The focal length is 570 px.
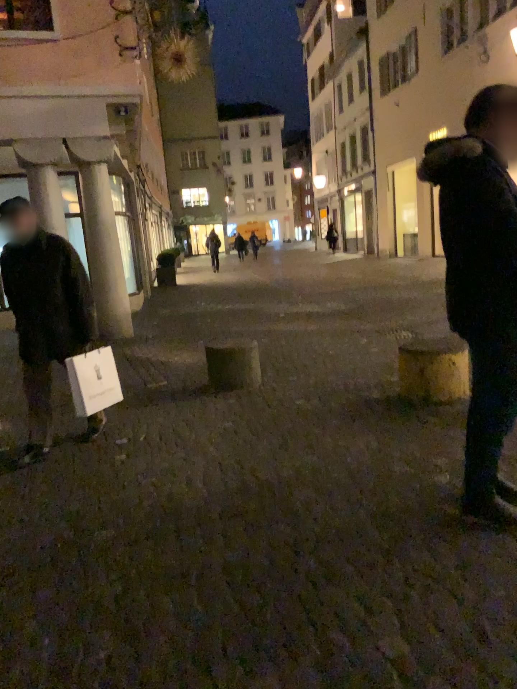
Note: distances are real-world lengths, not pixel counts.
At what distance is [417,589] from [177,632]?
83 cm

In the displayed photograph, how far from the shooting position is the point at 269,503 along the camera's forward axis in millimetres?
2736

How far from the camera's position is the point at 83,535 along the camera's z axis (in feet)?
8.55

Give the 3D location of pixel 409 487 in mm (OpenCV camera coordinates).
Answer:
(739, 731, 2766)

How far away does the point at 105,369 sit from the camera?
13.2 feet

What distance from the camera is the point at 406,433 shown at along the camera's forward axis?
3.50m

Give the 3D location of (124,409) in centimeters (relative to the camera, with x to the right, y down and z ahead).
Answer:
(-111, 60, 472)

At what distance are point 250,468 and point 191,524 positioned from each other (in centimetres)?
65

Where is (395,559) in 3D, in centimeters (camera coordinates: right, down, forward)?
(53, 85, 216)

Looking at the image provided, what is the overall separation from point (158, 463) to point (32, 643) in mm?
1552

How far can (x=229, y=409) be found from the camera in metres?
4.36

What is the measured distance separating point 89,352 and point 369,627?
9.05ft

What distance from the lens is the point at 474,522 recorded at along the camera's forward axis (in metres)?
2.38

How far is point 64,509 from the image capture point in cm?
293

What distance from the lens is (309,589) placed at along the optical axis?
2.03 metres

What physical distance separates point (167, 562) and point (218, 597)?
354 mm

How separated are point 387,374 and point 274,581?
2.97 m

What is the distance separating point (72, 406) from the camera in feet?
13.0
